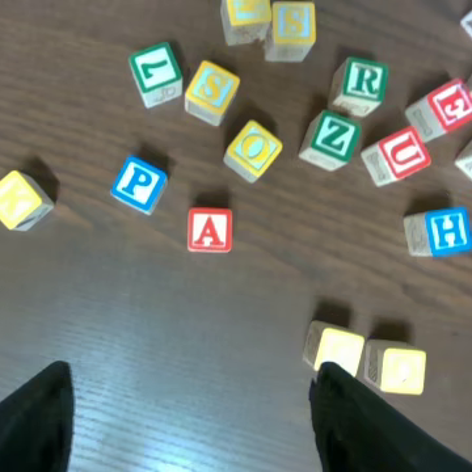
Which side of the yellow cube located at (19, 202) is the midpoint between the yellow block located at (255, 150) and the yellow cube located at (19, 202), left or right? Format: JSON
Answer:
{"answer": "right"}
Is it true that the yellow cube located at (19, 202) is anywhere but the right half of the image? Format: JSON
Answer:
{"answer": "yes"}
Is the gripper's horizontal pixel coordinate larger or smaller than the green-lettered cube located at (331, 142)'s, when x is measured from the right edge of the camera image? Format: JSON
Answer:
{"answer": "larger"}
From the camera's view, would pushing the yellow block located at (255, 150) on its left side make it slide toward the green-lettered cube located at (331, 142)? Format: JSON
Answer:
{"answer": "yes"}
